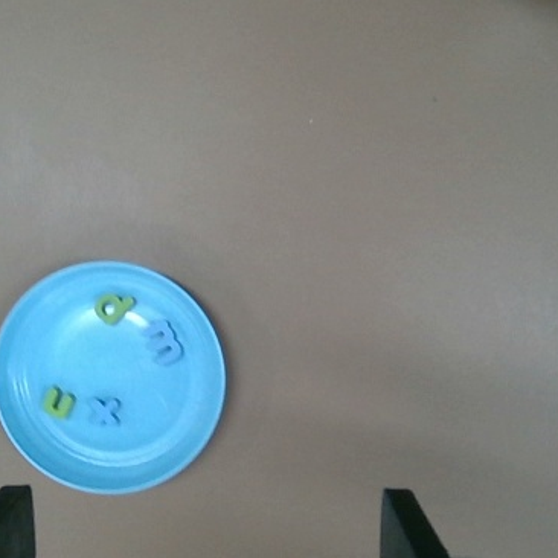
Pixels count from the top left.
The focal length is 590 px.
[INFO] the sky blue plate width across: 20.2 centimeters
